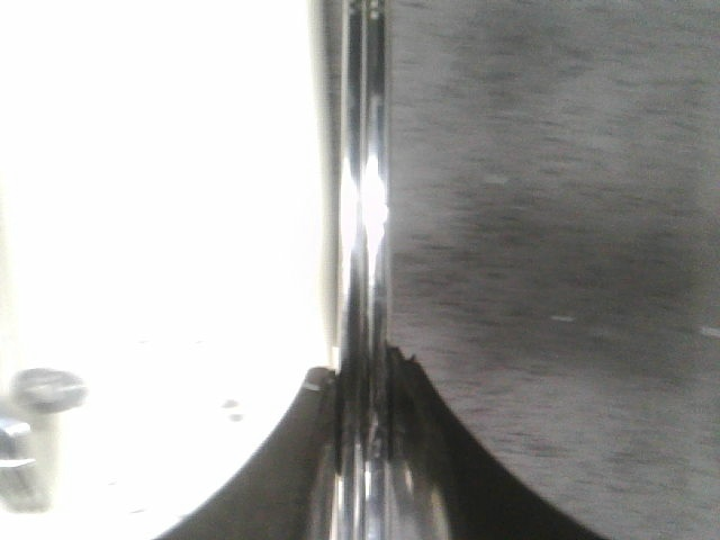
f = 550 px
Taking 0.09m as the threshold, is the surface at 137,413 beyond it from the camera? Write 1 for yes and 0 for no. 1
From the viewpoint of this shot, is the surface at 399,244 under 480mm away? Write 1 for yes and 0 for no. 1
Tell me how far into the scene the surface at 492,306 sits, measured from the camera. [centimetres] It's roughly 21cm from the lens.
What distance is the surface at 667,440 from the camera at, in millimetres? I'd say 205mm.
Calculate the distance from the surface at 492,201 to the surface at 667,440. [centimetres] They're about 11cm apart.
